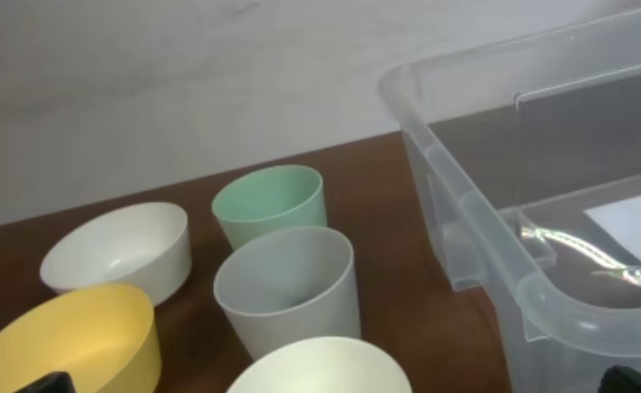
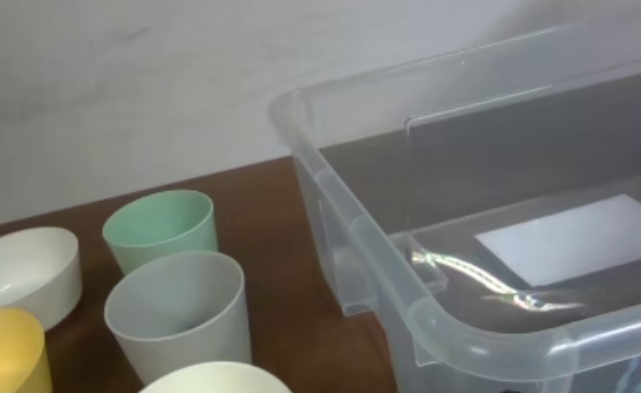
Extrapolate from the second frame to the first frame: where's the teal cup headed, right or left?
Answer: right
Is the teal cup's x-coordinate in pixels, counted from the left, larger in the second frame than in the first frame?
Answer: no
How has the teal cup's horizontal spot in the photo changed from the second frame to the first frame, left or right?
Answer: right
